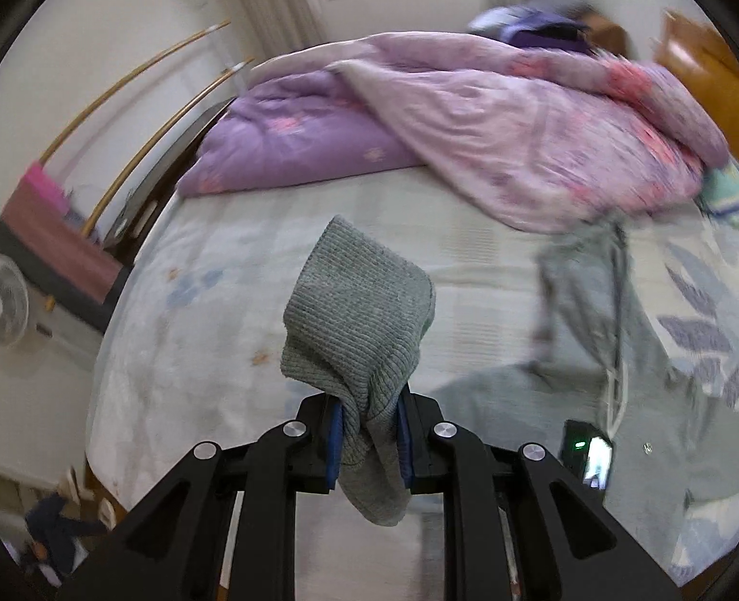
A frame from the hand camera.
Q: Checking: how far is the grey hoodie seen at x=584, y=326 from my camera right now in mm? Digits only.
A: 325
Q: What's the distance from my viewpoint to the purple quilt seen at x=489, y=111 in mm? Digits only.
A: 487
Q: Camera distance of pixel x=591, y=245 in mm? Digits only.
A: 396
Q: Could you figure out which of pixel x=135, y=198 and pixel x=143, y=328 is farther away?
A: pixel x=135, y=198
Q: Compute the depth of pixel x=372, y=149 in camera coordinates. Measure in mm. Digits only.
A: 613
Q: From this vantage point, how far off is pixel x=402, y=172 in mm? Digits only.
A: 617
